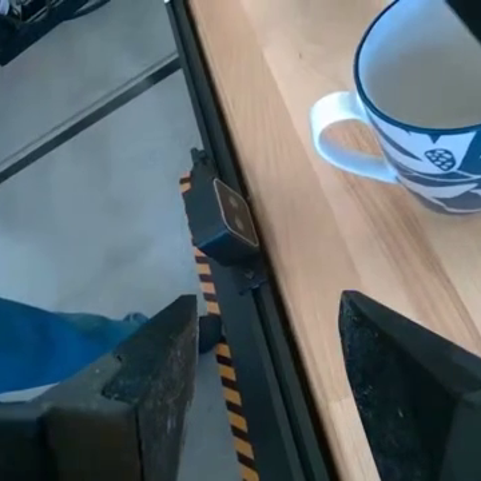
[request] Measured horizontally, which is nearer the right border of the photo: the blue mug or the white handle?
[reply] the blue mug
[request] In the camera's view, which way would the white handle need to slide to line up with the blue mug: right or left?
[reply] right
